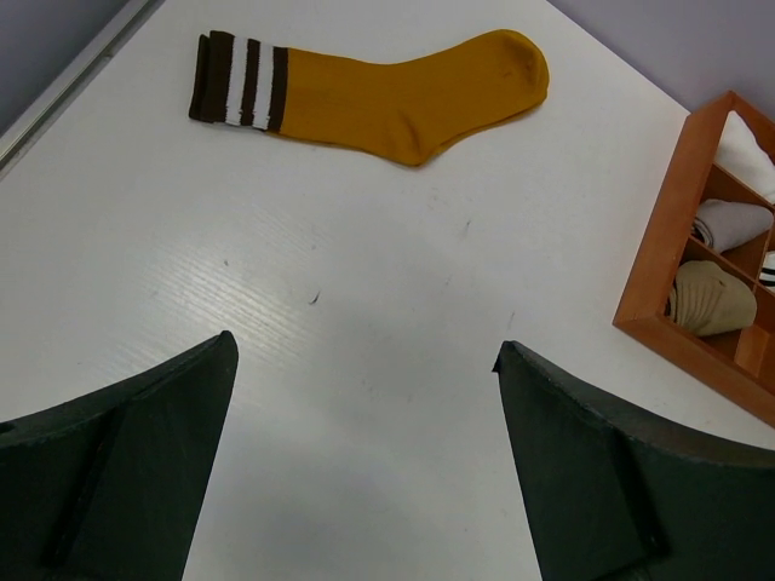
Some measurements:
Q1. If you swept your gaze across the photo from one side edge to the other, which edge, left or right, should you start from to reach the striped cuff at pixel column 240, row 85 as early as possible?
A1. left

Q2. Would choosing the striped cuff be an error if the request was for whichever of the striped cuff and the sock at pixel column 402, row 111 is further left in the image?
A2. no

